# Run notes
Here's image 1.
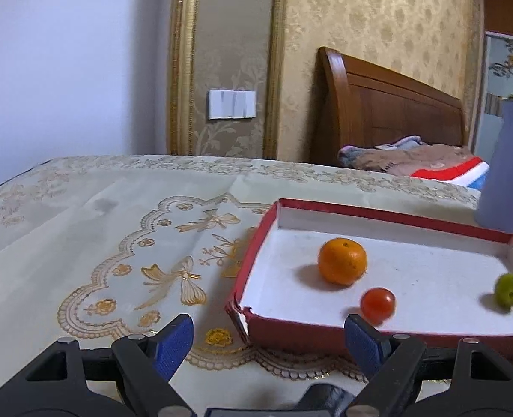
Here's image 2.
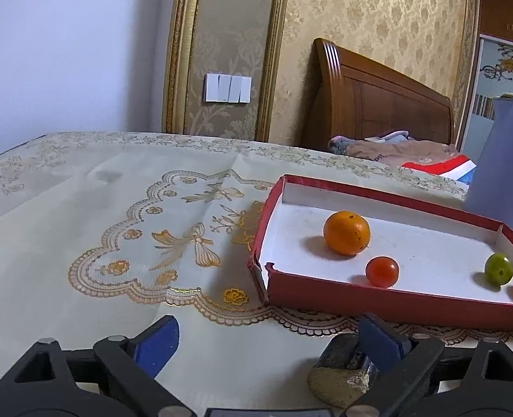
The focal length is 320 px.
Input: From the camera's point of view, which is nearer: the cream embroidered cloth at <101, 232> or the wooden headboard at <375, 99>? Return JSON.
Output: {"result": "cream embroidered cloth"}
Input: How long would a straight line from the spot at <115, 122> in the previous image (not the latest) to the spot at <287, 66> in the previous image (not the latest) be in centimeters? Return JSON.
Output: {"result_cm": 64.1}
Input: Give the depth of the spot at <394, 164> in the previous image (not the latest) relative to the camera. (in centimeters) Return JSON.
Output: {"result_cm": 107.9}
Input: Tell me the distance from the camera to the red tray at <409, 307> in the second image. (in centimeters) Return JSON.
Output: {"result_cm": 19.7}
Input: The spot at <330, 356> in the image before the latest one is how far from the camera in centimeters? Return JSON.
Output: {"result_cm": 19.0}
